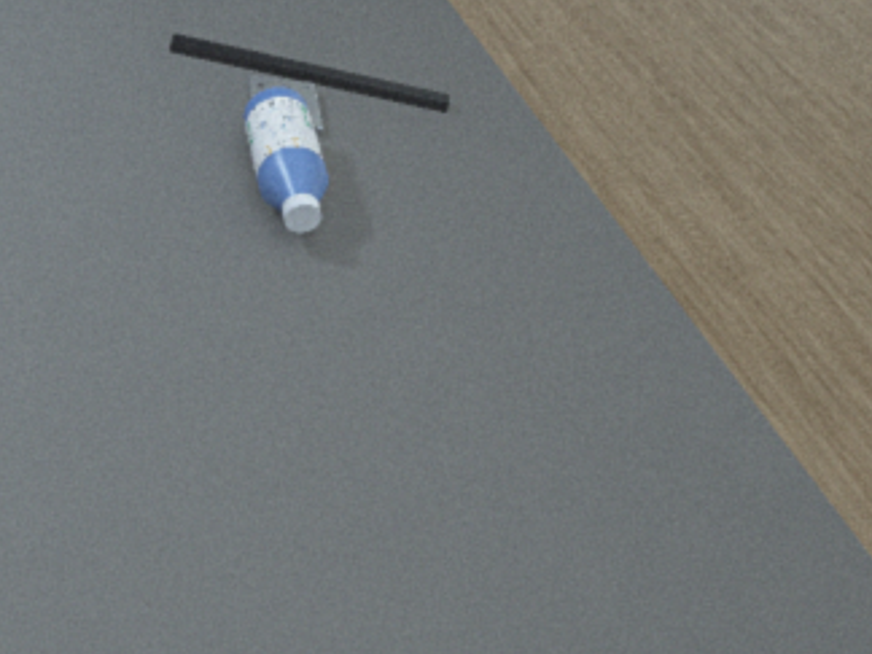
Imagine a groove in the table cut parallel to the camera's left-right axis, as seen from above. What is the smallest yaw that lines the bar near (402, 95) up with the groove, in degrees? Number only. 1
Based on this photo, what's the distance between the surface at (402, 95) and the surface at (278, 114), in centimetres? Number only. 20
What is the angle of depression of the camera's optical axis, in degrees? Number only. 41
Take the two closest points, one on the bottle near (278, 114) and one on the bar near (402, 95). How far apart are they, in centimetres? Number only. 10
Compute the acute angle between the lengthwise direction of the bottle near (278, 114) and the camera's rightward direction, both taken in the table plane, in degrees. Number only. 75
